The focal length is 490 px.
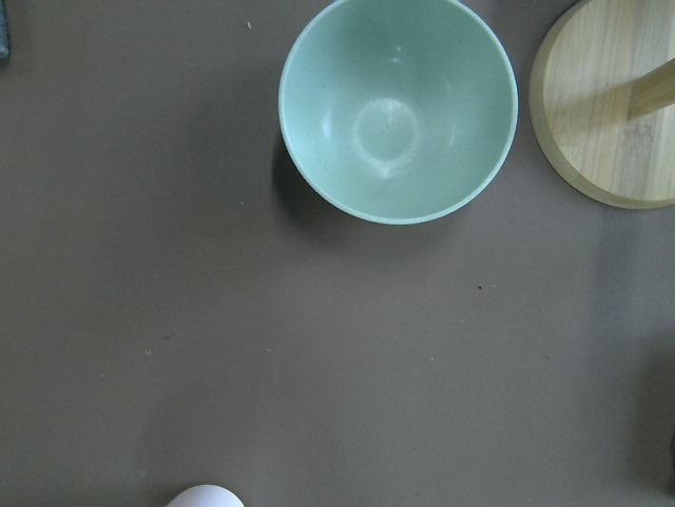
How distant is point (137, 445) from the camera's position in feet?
1.072

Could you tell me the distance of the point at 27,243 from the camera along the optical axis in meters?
0.324

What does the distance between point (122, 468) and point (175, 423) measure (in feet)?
0.153

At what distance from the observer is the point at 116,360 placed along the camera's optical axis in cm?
32.6

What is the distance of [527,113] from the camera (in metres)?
0.329

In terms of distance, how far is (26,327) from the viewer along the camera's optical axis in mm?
324

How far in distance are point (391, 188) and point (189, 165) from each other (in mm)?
135

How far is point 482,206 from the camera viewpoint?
0.329m

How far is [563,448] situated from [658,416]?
0.228 ft

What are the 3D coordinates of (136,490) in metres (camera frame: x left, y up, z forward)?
(0.136, -0.160, 0.327)

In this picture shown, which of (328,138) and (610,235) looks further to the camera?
(610,235)

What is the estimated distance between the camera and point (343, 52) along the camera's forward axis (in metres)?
0.295

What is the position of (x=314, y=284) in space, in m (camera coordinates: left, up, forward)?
(0.016, -0.022, 0.328)

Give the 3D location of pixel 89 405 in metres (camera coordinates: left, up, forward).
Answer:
(0.167, -0.102, 0.326)

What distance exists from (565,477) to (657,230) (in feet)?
0.591

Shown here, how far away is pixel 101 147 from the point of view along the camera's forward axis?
324 mm

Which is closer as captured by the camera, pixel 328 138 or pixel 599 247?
pixel 328 138

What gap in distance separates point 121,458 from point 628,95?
0.413m

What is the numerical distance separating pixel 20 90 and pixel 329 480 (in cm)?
33.2

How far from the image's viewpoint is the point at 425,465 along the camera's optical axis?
330mm
